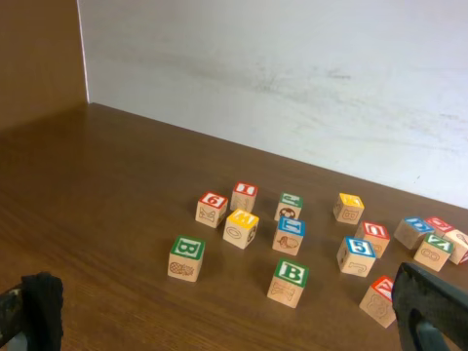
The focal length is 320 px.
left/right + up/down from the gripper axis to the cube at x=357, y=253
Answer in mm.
157 millimetres to the right / 163 millimetres down

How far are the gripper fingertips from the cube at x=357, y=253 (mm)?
309 millimetres

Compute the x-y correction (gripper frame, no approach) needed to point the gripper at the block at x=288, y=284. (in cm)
6.8 centimetres to the right / 15.5 centimetres down

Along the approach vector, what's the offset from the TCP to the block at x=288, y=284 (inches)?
6.2 inches

